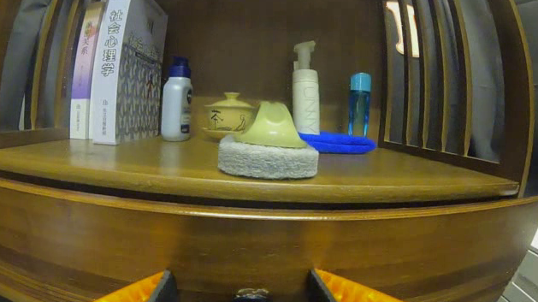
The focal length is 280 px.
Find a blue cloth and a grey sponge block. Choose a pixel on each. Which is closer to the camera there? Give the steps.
Blue cloth: at (328, 142), depth ~ 35.8 cm
Grey sponge block: at (245, 159), depth ~ 19.3 cm
Depths: 19.3 < 35.8
Closer: grey sponge block
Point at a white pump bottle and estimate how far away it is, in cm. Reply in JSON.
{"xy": [305, 78], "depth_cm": 42.5}
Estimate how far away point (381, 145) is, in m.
0.50
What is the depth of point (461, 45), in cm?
24.9
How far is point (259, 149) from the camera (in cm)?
19.2
